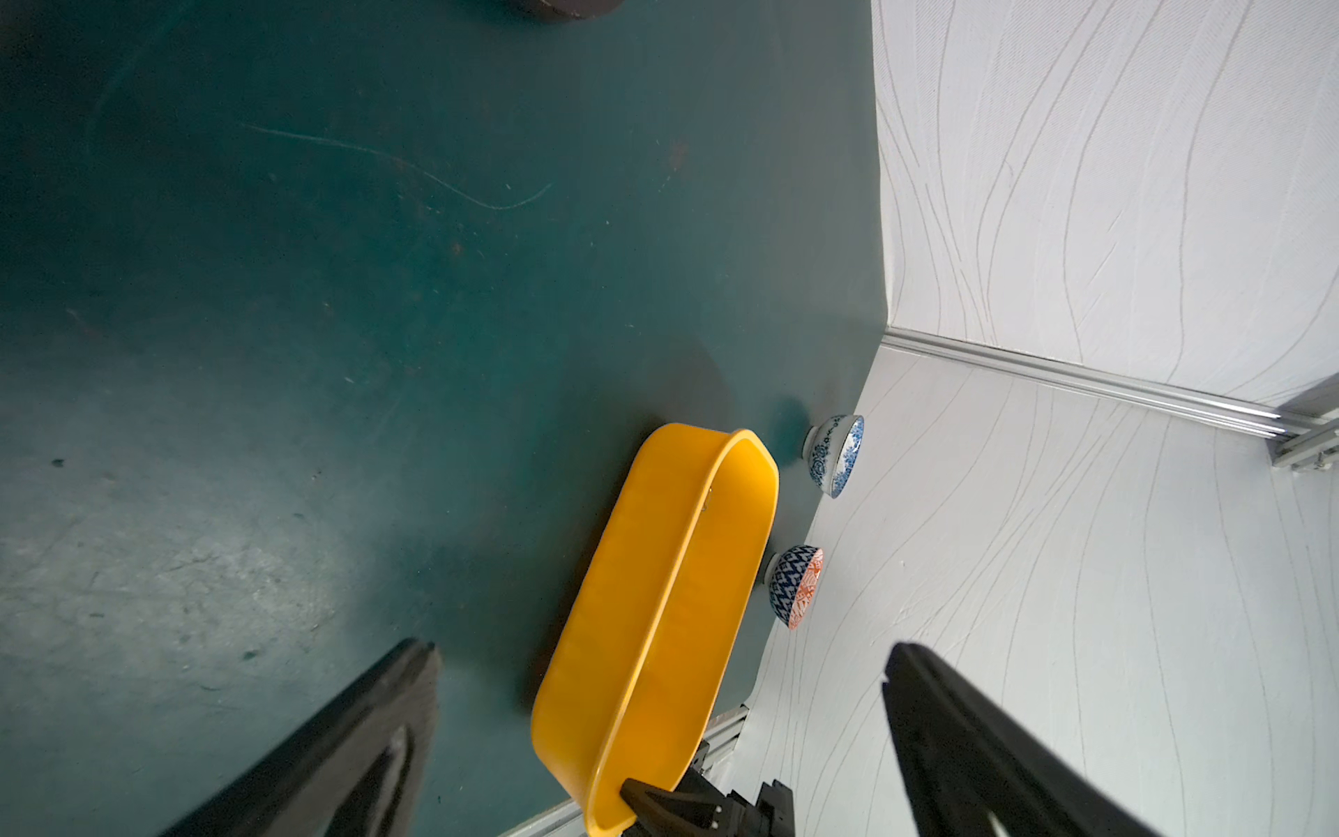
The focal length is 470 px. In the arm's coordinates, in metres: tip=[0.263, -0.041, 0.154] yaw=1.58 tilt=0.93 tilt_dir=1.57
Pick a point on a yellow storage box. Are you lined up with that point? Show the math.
Yellow storage box: at (630, 687)
Spot straight below the gripper: (350, 441)
Gap right in the image ≈ 0.063 m
Gap up in the image ≈ -0.144 m
Image right, in the arm's axes = (cos(yaw), sin(yaw)) = (cos(1.58), sin(1.58)) = (-0.009, 1.000)
Image up, in the arm's axes = (-sin(yaw), cos(yaw)) = (-1.000, -0.009)
Move = gap right × image right + gap up × image up = 0.063 × (-0.009, 1.000) + (-0.144) × (-1.000, -0.009) = (0.143, 0.064) m
Goal = tip + move = (0.263, -0.041) + (0.143, 0.064) = (0.406, 0.023) m
Length of the move = √(0.143² + 0.064²) = 0.157 m
Lined up (within 0.02 m)? 0.157 ≥ 0.02, so no
